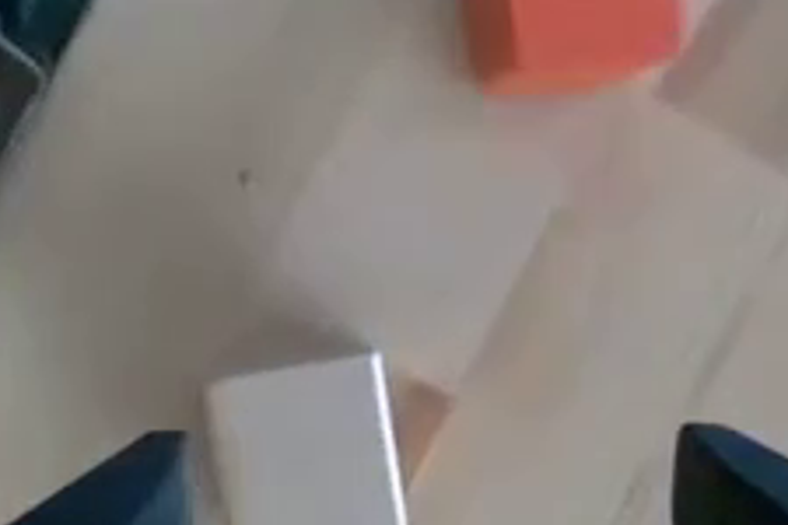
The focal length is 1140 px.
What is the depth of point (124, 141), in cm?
20.9
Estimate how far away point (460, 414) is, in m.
0.217
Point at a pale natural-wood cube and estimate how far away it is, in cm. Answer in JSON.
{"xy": [295, 418], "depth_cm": 18.7}
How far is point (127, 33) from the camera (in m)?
0.208
